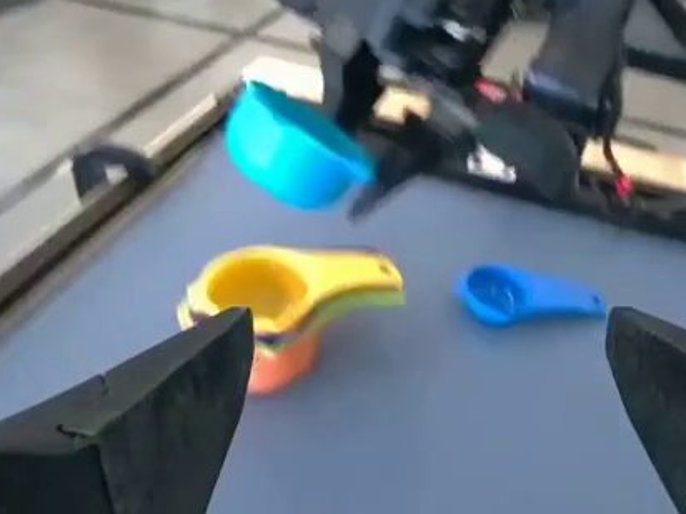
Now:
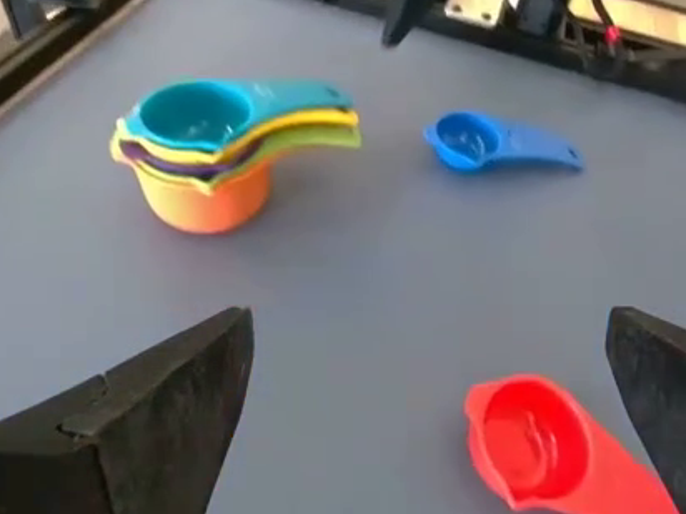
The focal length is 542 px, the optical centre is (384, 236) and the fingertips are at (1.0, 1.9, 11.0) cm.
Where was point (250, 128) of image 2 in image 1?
[310, 299]
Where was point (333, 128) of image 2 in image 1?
[381, 293]
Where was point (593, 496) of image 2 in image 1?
out of view
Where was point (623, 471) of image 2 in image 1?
out of view
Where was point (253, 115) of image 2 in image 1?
[312, 287]
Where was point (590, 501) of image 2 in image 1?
out of view
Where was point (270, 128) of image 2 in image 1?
[327, 298]
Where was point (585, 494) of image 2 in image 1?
out of view
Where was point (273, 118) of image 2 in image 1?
[331, 290]
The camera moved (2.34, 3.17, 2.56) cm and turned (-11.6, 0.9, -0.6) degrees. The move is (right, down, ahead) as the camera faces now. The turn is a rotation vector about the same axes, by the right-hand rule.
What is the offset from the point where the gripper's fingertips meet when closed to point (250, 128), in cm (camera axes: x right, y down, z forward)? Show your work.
Same point in image 1: (310, 299)
Lens distortion: small
Without the rotation = (310, 299) rotated by (11.6, -0.9, 0.6) degrees = (301, 188)
Parallax in y = 188 - 128 = 60 px
Pixels from centre = 188 - 236 = -48 px
Depth = (focal length × move down - pixels from centre × move ahead) / parallax = (542 × 3.17 - (-48) × 2.56) / 60 = (1718.14 - (-122.88)) / 60 = 1841.02 / 60 = 30.7 cm
Right of the camera = (x - centre x) × depth / focal length = (250 - 384) × 30.7 / 542 = -7.6 cm
Down from the camera = (y - centre y) × depth / focal length = (128 - 236) × 30.7 / 542 = -6.1 cm
From the fingertips = (right, down, depth) - fingertips = (-7.6, -6.1, 30.7) - (1.0, 1.9, 11.0) = (-8.6, -8.0, 19.7) cm
Would closing now pinch that exact spot? no
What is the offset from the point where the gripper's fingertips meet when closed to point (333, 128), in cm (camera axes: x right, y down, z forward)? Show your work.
Same point in image 1: (381, 293)
Lens distortion: small
Without the rotation = (381, 293) rotated by (11.6, -0.9, 0.6) degrees = (372, 183)
Parallax in y = 183 - 128 = 55 px
Pixels from centre = 183 - 236 = -53 px
Depth = (focal length × move down - pixels from centre × move ahead) / parallax = (542 × 3.17 - (-53) × 2.56) / 55 = (1718.14 - (-135.68)) / 55 = 1853.82 / 55 = 33.7 cm
Right of the camera = (x - centre x) × depth / focal length = (333 - 384) × 33.7 / 542 = -3.2 cm
Down from the camera = (y - centre y) × depth / focal length = (128 - 236) × 33.7 / 542 = -6.7 cm
From the fingertips = (right, down, depth) - fingertips = (-3.2, -6.7, 33.7) - (1.0, 1.9, 11.0) = (-4.2, -8.6, 22.7) cm
Would closing now pinch that exact spot? no
